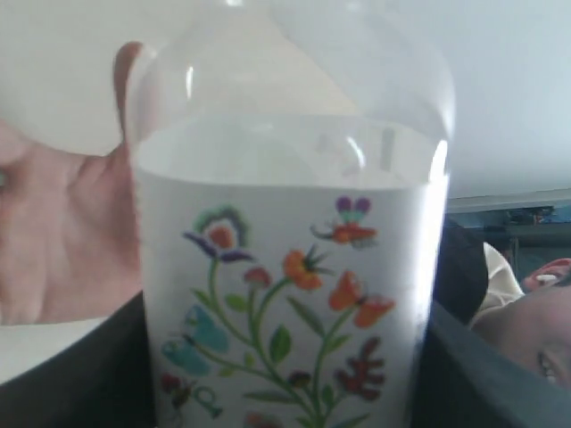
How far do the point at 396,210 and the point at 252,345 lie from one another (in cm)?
3.2

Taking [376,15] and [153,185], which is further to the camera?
[376,15]

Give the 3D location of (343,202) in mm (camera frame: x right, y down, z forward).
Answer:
(9, 1, 66)

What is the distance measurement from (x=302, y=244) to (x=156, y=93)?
0.602 ft

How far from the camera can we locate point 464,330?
0.091 metres

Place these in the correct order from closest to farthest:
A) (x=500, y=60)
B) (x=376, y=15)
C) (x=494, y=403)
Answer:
(x=494, y=403) < (x=376, y=15) < (x=500, y=60)

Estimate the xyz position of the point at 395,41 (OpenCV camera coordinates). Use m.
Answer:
(0.117, -0.160, 0.463)

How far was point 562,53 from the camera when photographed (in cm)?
57.0

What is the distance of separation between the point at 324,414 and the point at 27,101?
0.273 metres

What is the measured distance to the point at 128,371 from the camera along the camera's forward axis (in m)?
0.081

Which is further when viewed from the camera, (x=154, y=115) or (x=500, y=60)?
(x=500, y=60)

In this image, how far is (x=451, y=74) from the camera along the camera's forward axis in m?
0.629

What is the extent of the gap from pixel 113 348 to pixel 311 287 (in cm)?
3.9

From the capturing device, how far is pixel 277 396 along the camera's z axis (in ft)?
0.248

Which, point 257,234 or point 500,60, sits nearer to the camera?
point 257,234

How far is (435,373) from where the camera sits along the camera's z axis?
0.281ft

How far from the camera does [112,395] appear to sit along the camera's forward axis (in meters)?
0.074

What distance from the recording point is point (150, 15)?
370mm

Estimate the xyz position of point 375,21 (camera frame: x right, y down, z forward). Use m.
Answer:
(0.088, -0.166, 0.426)

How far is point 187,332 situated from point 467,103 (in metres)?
0.721

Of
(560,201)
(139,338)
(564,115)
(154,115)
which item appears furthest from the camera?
(560,201)

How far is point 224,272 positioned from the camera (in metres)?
0.070

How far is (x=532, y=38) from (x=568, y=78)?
11.7cm
